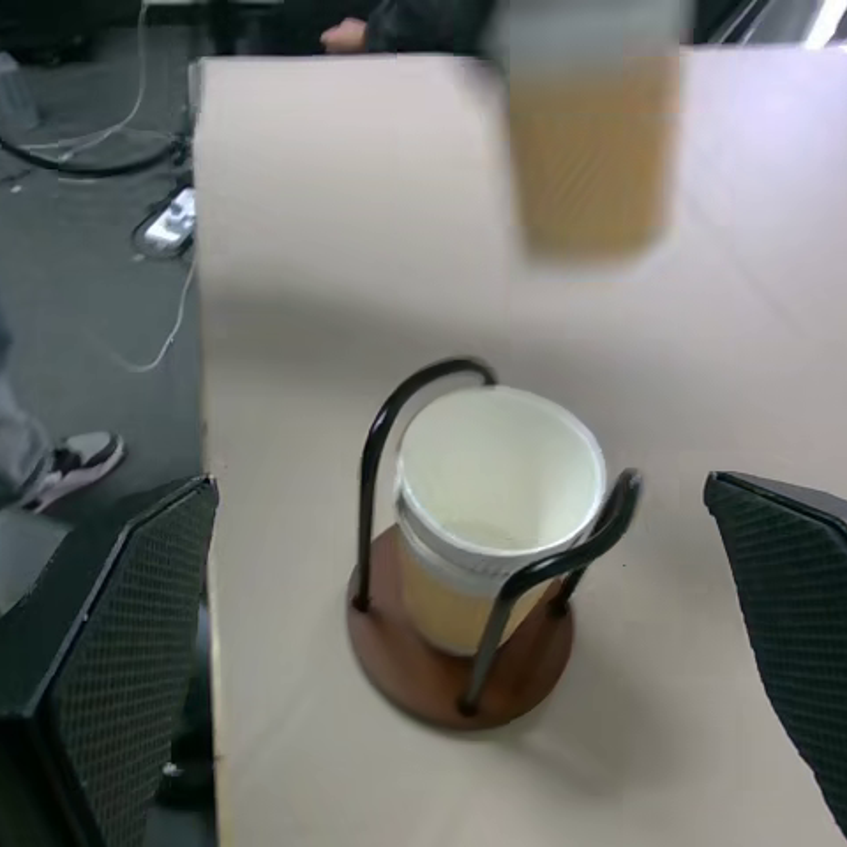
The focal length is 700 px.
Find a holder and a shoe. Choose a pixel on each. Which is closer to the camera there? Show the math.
Holder: at (505, 683), depth: about 29.9 cm
Shoe: at (85, 457), depth: about 125.9 cm
Comparison: 29.9 < 125.9
Closer: holder
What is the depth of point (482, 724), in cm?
28.9
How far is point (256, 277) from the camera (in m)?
0.483
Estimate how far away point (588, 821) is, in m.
0.274
